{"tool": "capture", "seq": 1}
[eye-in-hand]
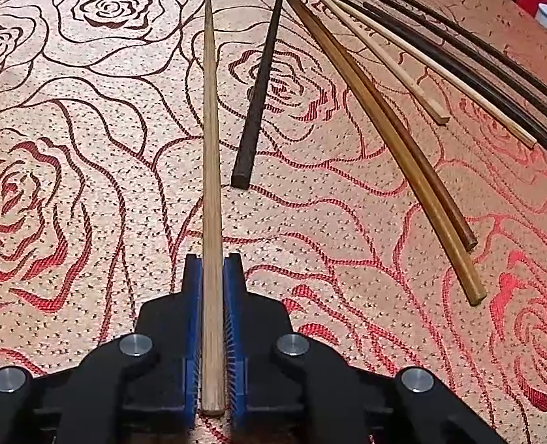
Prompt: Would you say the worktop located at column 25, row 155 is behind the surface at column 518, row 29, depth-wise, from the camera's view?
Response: Nope.

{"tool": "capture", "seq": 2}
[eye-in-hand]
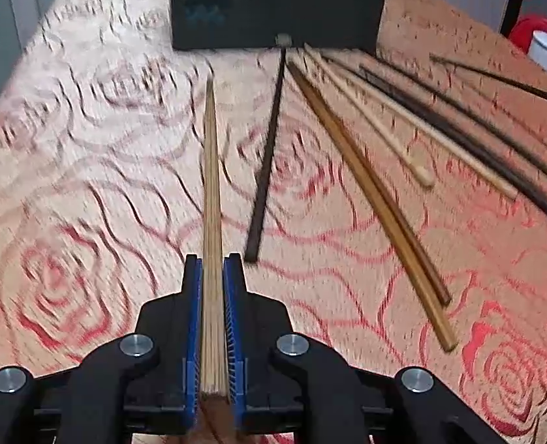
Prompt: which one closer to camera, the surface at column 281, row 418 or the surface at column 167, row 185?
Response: The surface at column 281, row 418.

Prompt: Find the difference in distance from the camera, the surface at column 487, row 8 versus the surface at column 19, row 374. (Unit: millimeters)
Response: 916 mm.

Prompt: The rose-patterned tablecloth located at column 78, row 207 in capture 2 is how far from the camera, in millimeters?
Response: 202 mm.

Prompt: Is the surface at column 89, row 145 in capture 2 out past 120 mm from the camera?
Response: Yep.

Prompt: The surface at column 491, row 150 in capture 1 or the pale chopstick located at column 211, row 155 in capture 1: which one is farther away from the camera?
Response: The surface at column 491, row 150 in capture 1.

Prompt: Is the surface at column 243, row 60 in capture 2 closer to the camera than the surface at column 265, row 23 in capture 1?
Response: Nope.

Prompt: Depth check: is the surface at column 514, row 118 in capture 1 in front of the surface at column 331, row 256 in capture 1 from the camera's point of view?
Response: Nope.

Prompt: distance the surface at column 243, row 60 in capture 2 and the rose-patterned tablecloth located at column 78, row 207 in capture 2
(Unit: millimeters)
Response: 208 mm.

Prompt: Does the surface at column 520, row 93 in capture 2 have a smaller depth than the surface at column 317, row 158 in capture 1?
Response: Nope.

